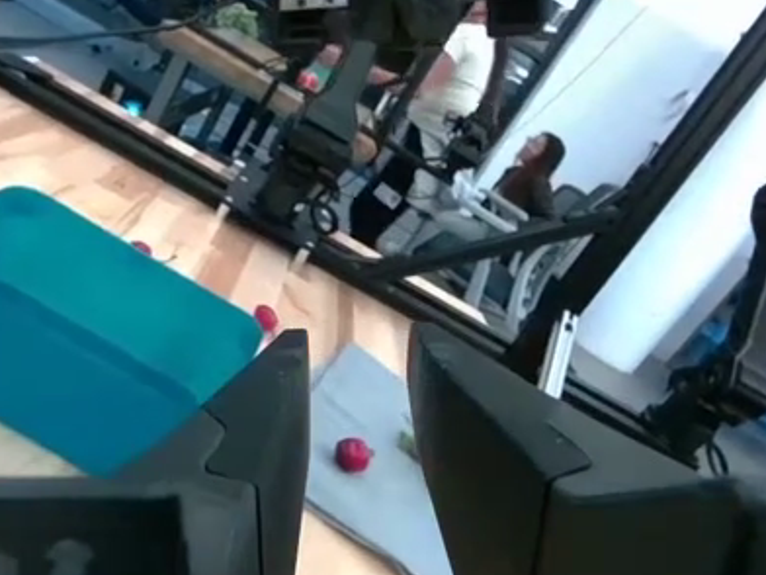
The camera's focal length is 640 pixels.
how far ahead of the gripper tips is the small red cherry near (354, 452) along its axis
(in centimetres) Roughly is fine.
26 cm.
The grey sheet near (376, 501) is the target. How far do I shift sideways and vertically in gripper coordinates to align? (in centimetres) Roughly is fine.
4 cm right, 25 cm down.
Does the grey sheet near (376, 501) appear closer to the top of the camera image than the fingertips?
No.
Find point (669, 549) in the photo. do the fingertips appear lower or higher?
Higher.
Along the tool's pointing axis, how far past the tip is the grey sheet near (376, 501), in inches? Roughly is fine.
9 in.
